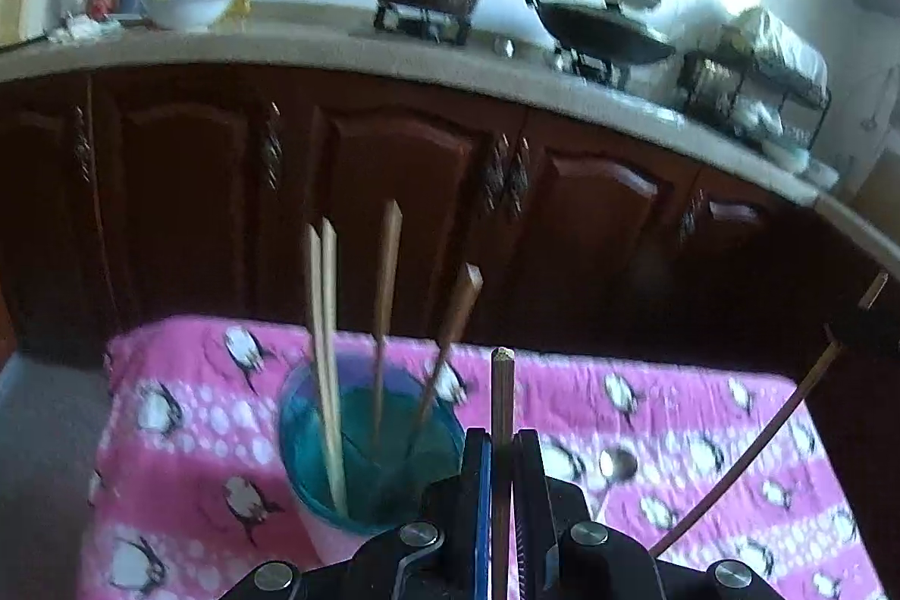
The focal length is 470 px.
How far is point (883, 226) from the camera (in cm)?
112.8
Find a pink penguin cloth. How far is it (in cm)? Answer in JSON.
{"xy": [193, 500], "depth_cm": 29.4}
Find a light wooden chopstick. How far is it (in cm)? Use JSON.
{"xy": [467, 287], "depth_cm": 28.7}
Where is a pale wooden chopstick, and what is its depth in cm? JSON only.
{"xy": [391, 226], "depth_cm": 27.5}
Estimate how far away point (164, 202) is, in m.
0.67
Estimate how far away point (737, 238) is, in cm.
99.8
